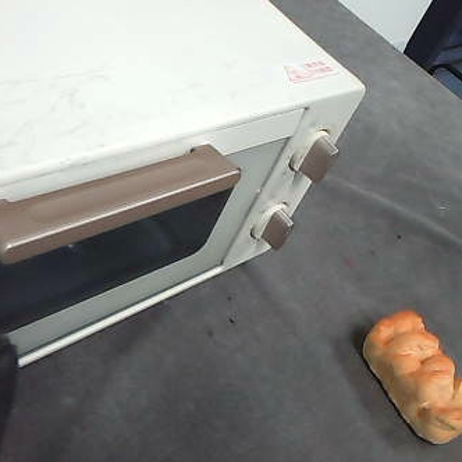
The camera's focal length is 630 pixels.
<question>How far must I translate sideways so my jaws align with the bread?</question>
<answer>13.3 centimeters right</answer>
<question>Which vertical way does the arm shift, in its camera's picture, to aim straight at the bread?</question>
<answer>down</answer>
<question>Give the along-axis distance from the fingertip plane to the bread.</question>
<answer>about 30.5 centimeters</answer>
